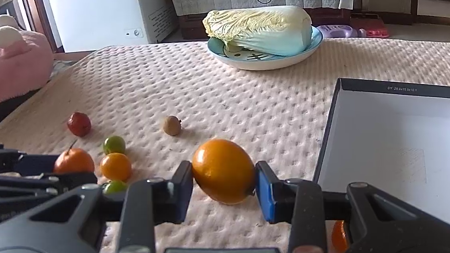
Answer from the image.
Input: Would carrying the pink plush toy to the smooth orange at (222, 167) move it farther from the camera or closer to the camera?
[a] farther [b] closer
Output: b
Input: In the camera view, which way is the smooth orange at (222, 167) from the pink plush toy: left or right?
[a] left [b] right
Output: b
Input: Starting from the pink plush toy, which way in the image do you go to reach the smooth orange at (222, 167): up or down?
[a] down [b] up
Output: a
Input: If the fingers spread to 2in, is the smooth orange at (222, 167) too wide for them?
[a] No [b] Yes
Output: a
